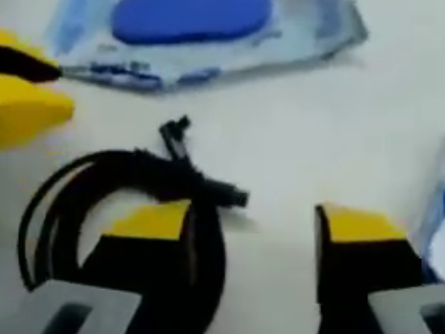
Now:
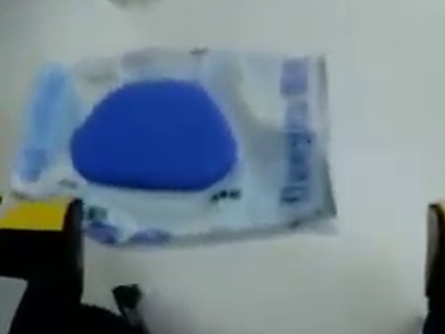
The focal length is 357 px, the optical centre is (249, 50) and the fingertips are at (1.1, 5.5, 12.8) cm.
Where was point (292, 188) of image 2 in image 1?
[325, 26]
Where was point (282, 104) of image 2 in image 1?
out of view
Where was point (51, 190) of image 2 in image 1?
[89, 58]
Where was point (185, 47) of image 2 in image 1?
out of view
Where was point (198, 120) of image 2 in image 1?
out of view
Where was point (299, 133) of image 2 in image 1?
out of view
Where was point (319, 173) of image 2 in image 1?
[349, 12]
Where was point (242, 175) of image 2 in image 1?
[278, 22]
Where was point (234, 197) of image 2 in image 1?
[274, 37]
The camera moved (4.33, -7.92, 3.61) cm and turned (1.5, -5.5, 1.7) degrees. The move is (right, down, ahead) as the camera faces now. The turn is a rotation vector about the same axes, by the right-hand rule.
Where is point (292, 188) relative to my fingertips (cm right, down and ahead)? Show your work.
In image 1: (325, 26)
Lens distortion: small
With the camera's turn undone = (325, 26) rotated by (-1.5, 5.5, -1.7) degrees = (361, 32)
Shift in y = 32 - 188 = -156 px
Pixels from centre = 32 - 50 = -18 px
Depth = (focal length * move down - pixels from centre * move ahead) / shift = (357 * (-7.92) - (-18) * 3.61) / (-156) = (-2827.44 - (-64.98)) / (-156) = -2762.46 / (-156) = 17.7 cm
Right of the camera ≈ 2.3 cm
Down from the camera ≈ 7.3 cm
From the fingertips = (right, down, depth) - fingertips = (2.3, 7.3, 17.7) - (1.1, 5.5, 12.8) = (1.2, 1.8, 4.9) cm
Is that point where the fingertips would close? no
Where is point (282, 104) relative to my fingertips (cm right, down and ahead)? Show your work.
In image 1: out of view, so can't triangulate
Estimated depth ≈ 19.8 cm
Right of the camera = (x - centre x) * depth / focal length = (282 - 249) * 19.8 / 357 = 1.8 cm
Down from the camera = (y - centre y) * depth / focal length = (104 - 50) * 19.8 / 357 = 3.0 cm
From the fingertips = (right, down, depth) - fingertips = (1.8, 3.0, 19.8) - (1.1, 5.5, 12.8) = (0.7, -2.5, 7.0) cm
Is that point where the fingertips would close? no
